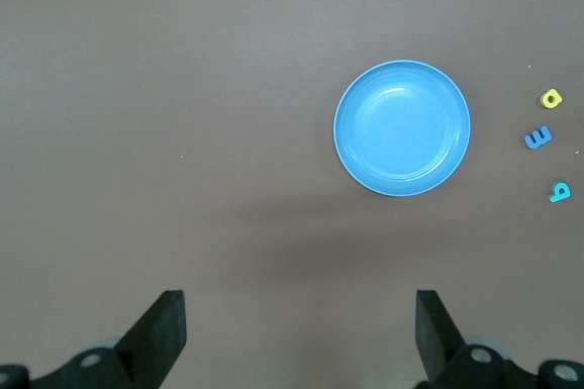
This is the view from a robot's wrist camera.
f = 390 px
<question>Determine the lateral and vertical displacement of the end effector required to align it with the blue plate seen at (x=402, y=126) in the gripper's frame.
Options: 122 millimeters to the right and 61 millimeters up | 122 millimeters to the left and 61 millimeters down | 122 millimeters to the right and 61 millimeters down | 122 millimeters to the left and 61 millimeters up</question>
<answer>122 millimeters to the right and 61 millimeters up</answer>
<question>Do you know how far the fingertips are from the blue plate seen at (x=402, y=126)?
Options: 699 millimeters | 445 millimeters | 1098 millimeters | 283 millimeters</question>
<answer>445 millimeters</answer>
